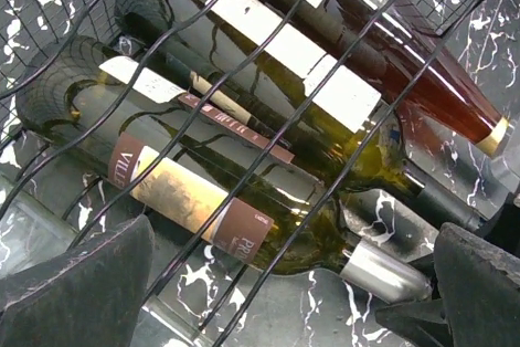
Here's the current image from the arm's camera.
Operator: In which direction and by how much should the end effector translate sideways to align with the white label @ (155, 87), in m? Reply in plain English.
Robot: To line the gripper up with the white label @ (155, 87), it needs to move 0.085 meters left.
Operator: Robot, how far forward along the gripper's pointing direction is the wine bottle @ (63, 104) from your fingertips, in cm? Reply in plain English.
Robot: The forward distance from the fingertips along the gripper's pointing direction to the wine bottle @ (63, 104) is 12.6 centimeters.
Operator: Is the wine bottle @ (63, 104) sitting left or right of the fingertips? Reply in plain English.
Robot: Horizontally, the wine bottle @ (63, 104) is offset from the gripper to the left.
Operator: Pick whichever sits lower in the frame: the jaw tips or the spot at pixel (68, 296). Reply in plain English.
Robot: The spot at pixel (68, 296) is lower in the frame.
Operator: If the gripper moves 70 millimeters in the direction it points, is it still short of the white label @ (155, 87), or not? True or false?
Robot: true
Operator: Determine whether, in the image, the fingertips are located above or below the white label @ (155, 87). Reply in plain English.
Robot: The fingertips appear below the white label @ (155, 87) in the image.
